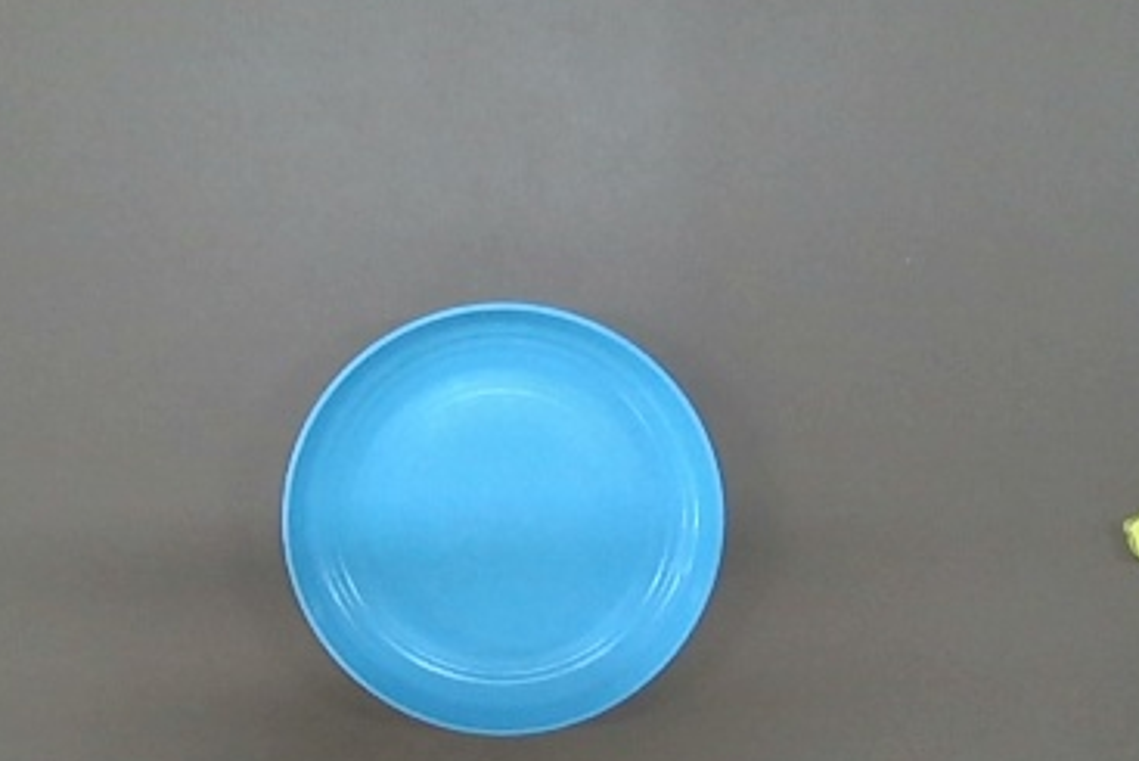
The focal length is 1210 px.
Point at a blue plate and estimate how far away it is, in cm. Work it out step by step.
Location: (501, 489)
Edge pixels: (283, 520), (721, 520)
Apparent size = 721 − 283 = 438 px
Real size ≈ 19.6 cm
Depth = focal length × real size ÷ apparent size = 1210 × 19.6 ÷ 438 = 54.1 cm
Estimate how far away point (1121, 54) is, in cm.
52.8
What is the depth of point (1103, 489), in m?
0.557
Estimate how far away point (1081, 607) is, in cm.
56.5
